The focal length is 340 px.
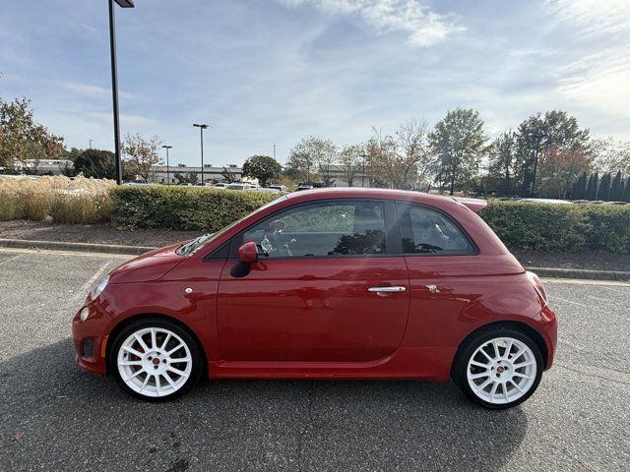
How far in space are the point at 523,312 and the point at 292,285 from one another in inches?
65.2

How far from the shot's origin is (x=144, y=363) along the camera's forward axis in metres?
2.50

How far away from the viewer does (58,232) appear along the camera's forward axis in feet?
27.5

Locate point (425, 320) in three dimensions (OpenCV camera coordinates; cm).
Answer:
(80, 61, 247)

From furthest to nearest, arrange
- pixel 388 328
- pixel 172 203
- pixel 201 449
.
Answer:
1. pixel 172 203
2. pixel 388 328
3. pixel 201 449

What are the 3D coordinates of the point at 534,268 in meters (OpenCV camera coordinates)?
(4.22, 0.64, 6.61)

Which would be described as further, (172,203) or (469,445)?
(172,203)

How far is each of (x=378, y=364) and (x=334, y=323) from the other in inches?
18.6

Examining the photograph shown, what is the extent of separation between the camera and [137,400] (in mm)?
2521

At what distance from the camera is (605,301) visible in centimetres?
514

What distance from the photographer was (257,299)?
2.42 metres

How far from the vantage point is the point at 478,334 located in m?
2.50

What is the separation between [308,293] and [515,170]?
57.0m

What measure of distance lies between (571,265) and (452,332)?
20.0ft

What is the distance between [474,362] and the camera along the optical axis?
2.54 metres

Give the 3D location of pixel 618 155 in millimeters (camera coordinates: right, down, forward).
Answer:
(35584, -9401, 40156)

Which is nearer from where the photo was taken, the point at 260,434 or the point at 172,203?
the point at 260,434

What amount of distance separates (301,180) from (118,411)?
152 ft

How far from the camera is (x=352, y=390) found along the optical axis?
2.71 meters

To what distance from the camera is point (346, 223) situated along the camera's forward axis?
2.73m

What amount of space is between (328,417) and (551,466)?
1.38m

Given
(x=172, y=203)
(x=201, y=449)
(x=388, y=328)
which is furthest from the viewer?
(x=172, y=203)
